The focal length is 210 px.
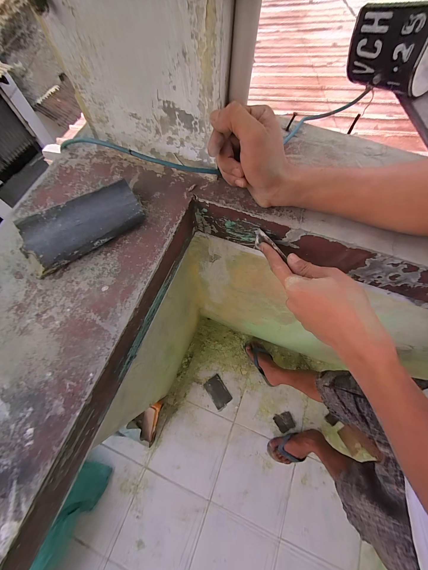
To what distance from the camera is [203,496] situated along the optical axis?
0.854 meters

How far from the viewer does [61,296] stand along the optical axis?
0.763 ft

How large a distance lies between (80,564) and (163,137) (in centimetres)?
136.7

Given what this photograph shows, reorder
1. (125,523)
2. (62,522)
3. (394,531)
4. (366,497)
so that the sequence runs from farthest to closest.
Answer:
1. (125,523)
2. (62,522)
3. (366,497)
4. (394,531)

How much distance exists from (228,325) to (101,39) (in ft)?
3.416

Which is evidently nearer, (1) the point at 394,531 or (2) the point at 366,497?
(1) the point at 394,531

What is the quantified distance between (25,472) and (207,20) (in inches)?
15.96

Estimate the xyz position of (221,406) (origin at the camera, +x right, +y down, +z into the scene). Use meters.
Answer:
(0.035, 0.584, 0.985)

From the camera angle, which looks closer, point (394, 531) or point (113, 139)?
point (113, 139)

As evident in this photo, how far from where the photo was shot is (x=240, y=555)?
31.41 inches

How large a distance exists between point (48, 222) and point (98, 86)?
168mm

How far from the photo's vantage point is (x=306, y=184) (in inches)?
9.43

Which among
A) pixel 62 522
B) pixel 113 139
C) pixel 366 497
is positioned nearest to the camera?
pixel 113 139

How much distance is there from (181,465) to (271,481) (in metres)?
0.392

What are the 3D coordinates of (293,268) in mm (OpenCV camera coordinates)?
(105, -22, 273)

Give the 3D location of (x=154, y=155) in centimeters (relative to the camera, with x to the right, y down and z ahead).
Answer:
(-8.5, -18.7, 29.6)

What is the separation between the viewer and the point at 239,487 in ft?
2.836

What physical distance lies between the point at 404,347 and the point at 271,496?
0.822 m

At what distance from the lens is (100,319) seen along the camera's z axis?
0.225 meters

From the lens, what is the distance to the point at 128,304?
23.2 cm

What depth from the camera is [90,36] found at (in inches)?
7.86

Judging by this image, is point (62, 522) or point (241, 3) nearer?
point (241, 3)

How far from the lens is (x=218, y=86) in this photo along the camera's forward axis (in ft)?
0.666
